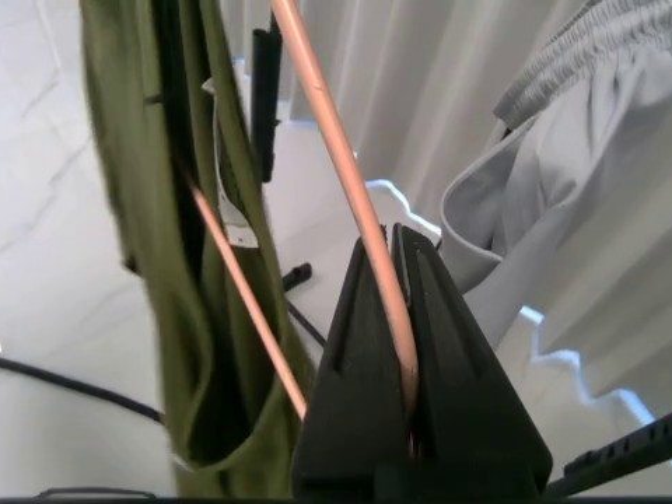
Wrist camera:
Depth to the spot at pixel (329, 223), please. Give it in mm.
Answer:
Around 1491 millimetres.
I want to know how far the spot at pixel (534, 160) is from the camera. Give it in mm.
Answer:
Around 313 millimetres.
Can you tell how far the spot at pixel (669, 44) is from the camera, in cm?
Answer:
Somewhere near 28.8 centimetres.
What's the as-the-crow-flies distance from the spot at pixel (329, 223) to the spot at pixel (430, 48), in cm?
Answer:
roughly 60.4 centimetres
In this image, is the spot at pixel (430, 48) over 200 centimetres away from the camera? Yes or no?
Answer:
no
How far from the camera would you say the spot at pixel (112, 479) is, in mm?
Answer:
Depth: 927 millimetres.
